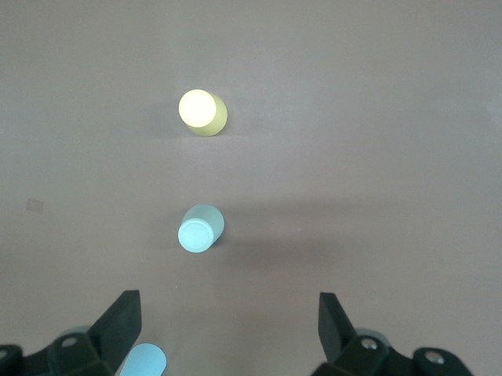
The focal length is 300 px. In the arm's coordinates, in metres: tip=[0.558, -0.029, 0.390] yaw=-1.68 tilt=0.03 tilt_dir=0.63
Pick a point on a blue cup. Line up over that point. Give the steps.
Blue cup: at (202, 223)
Going straight down, the gripper lands at: (250, 202)
Gap right in the picture ≈ -0.072 m
Gap up in the picture ≈ -0.021 m
Picture right, in the arm's axes = (cos(yaw), sin(yaw)) = (cos(-1.68), sin(-1.68)) = (-0.109, -0.994)
Picture up, in the arm's axes = (-sin(yaw), cos(yaw)) = (0.994, -0.109)
Move = gap right × picture right + gap up × picture up = -0.072 × (-0.109, -0.994) + (-0.021) × (0.994, -0.109) = (-0.013, 0.074) m
New position = tip + move = (0.558, -0.029) + (-0.013, 0.074) = (0.545, 0.045) m
Length of the move = √((-0.013)² + 0.074²) = 0.075 m
Lined up before moving (within 0.02 m)? 0.075 ≥ 0.02, so no
